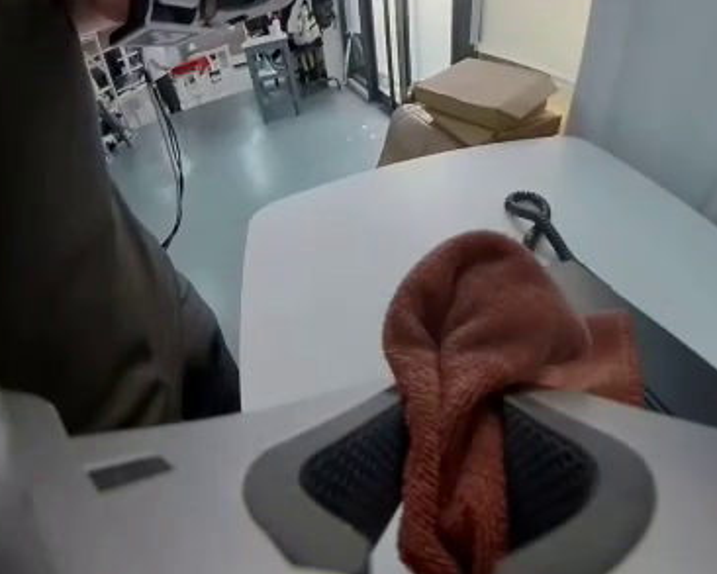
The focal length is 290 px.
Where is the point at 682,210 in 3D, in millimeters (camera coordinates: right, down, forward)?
(460, -93, 250)

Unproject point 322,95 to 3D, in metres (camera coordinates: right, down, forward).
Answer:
(-0.558, -2.288, 3.214)

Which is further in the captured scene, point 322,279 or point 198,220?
point 198,220

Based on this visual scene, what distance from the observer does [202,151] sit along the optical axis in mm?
2774

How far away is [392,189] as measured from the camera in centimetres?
39.1

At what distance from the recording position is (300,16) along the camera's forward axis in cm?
238.2

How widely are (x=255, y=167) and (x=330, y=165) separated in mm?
662

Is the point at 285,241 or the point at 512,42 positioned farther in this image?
the point at 512,42

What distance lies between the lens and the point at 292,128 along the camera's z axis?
8.758ft

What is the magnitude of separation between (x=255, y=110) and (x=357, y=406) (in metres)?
4.07

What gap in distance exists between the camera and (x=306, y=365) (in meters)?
0.25

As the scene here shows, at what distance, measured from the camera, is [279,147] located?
2.44m

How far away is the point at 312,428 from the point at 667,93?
0.64 metres

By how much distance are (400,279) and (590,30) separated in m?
0.59

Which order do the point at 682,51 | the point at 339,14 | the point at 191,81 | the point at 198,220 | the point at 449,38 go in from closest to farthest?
1. the point at 682,51
2. the point at 449,38
3. the point at 198,220
4. the point at 339,14
5. the point at 191,81

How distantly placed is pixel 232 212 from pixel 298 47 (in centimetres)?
225.4

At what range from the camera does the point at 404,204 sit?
0.36 metres

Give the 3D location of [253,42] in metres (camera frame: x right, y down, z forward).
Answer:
(-1.177, -2.262, 2.325)

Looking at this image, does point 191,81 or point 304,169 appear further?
point 191,81

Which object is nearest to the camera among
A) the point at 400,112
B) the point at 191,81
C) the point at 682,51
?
the point at 682,51

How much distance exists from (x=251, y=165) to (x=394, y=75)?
4.430 ft

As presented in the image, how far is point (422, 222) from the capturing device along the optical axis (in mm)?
334

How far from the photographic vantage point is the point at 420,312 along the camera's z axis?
0.10 metres
